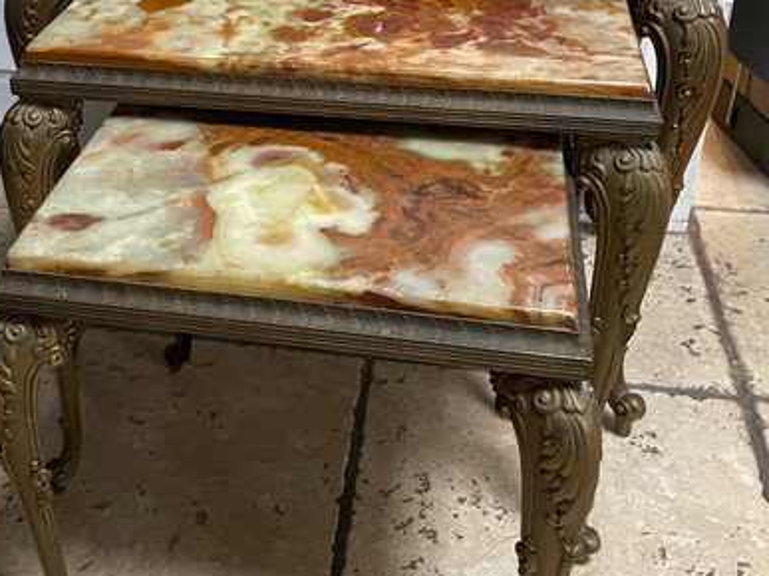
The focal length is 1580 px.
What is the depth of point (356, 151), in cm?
106.1
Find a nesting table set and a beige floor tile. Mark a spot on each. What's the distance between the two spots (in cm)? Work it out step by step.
Nesting table set: pixel (352, 140), depth ≈ 107.6 cm
Beige floor tile: pixel (169, 503), depth ≈ 125.3 cm
Difference in the image plane ≈ 31.7 cm
Depth difference = 125.3 − 107.6 = 17.7 cm
Total distance = √(difference in the image plane² + depth difference²) = √(31.7² + 17.7²) = 36.3 cm
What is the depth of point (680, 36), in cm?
113.0
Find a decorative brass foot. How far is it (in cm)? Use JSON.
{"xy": [547, 529], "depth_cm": 96.3}
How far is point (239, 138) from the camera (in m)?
1.09
